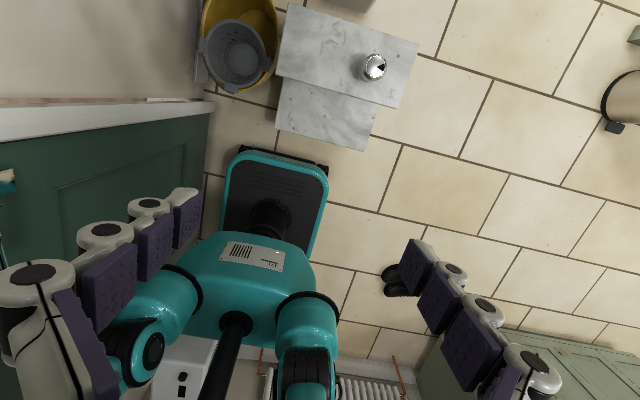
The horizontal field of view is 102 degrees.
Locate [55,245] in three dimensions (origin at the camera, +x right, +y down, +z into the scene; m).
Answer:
(-0.572, 0.098, 0.565)

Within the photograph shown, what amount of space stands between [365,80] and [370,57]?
0.08 m

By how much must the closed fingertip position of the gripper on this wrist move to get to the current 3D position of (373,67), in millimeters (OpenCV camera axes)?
(148, -367, 540)

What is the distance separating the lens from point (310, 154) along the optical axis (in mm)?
1380

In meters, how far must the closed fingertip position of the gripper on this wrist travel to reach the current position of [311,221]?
1.11

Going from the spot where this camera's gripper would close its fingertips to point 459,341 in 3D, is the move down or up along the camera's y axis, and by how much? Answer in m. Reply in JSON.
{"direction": "down", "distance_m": 0.035}

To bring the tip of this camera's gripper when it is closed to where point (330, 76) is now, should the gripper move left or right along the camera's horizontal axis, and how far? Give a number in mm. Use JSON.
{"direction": "right", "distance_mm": 39}

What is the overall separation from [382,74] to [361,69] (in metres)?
0.06

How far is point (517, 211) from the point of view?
1.54 m

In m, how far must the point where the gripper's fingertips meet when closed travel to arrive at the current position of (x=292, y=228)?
1.13

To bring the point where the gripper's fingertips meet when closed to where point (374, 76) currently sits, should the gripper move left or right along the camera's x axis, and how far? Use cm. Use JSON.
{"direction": "right", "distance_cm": 15.2}

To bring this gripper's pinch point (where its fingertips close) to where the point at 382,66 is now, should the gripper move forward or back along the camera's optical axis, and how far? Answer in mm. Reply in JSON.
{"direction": "forward", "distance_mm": 595}

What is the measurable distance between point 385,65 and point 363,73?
0.06 meters

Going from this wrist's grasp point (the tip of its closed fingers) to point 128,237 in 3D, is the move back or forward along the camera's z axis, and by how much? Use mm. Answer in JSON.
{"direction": "back", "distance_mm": 60}

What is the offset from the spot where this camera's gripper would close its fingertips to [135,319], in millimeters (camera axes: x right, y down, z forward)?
(-365, 223, 380)

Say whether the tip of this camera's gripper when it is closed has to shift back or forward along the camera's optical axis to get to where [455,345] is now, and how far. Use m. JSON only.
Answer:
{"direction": "back", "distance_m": 0.048}

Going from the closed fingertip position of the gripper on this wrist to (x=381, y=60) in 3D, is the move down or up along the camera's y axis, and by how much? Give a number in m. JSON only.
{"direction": "up", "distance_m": 0.383}

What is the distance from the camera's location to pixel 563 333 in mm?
1919

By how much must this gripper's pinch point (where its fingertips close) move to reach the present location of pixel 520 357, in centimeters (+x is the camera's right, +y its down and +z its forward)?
(7.1, 3.1, -6.6)

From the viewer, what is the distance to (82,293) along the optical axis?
72 millimetres
